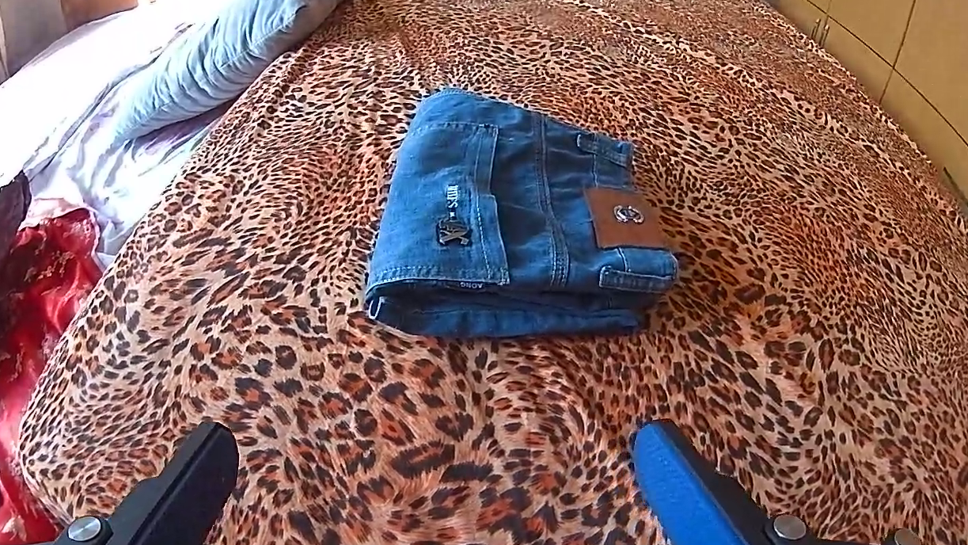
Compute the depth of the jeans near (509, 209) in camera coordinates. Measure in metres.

0.340 m

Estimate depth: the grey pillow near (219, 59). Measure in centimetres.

72.7 cm

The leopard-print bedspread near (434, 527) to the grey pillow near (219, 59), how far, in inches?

31.6 in

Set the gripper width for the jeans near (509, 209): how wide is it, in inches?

8.4 in

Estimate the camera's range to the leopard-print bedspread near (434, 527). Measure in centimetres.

25.9 cm

